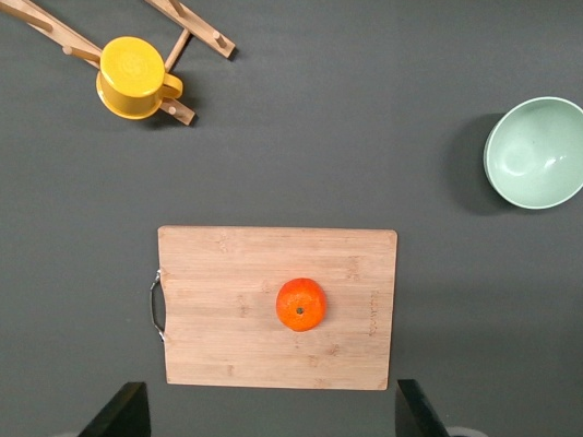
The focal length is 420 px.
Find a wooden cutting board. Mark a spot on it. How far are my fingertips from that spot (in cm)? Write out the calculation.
Where the fingertips would meet: at (273, 408), depth ≈ 16.4 cm
Wooden cutting board: at (223, 273), depth ≈ 60.3 cm
Ahead = object depth - fingertip depth = 60.3 - 16.4 = 43.9 cm
Right of the fingertips ≈ -9.9 cm
Down from the fingertips ≈ -2.6 cm
Distance = √(ahead² + right² + down²) = √(43.9² + (-9.9)² + (-2.6)²) = 45.1 cm
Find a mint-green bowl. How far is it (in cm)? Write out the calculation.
Position in the image: (540, 151)
Opposite edges: (504, 115), (578, 189)
Apparent span = √((578 - 504)² + (189 - 115)²) = 105 px
Actual span ≈ 13.1 cm
Depth = focal length · actual span / apparent span = 420 · 13.1 / 105 = 52.4 cm
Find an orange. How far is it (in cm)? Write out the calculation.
Position in the image: (300, 303)
Opposite edges: (301, 278), (301, 330)
Apparent span = 330 - 278 = 52 px
Actual span ≈ 7.2 cm
Depth = focal length · actual span / apparent span = 420 · 7.2 / 52 = 58.2 cm
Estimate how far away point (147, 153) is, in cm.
58.2
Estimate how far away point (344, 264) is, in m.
0.594
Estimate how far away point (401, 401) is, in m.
0.140
